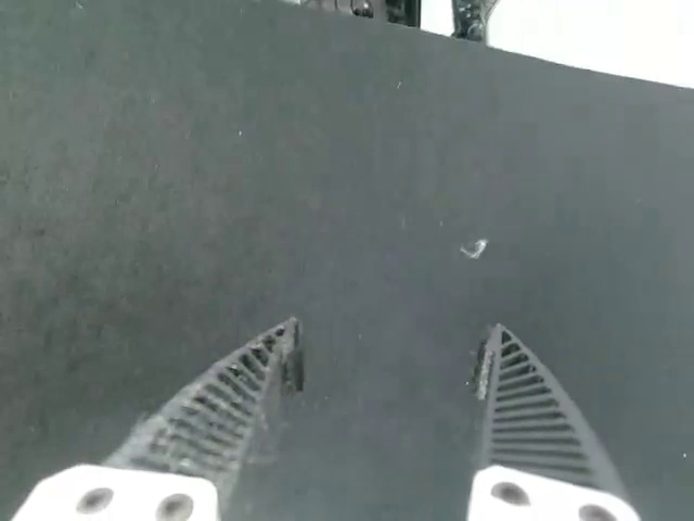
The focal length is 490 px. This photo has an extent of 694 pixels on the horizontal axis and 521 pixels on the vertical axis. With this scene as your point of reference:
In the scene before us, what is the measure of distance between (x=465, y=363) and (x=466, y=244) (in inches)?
3.14

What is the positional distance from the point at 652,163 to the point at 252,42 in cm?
31.3

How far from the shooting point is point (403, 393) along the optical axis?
1.012ft

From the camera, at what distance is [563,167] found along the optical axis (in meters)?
0.364

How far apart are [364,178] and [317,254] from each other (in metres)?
0.064

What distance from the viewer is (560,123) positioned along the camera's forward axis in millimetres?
373

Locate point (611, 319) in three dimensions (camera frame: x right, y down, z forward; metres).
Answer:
(0.186, 0.044, 0.340)

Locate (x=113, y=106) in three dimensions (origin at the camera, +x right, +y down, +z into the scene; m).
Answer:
(-0.152, -0.099, 0.330)

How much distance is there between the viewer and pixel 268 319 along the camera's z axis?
30.9 cm

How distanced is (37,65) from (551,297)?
1.252 ft

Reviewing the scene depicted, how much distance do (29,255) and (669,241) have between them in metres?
0.434

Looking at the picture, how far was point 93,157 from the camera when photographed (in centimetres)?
32.0

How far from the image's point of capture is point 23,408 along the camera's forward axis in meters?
0.278

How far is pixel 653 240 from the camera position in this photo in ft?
1.180

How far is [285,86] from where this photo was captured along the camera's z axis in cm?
35.1

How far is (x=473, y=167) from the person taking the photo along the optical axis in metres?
0.354

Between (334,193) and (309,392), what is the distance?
0.431ft

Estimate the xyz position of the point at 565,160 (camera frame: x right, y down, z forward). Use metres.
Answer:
(0.167, -0.071, 0.366)
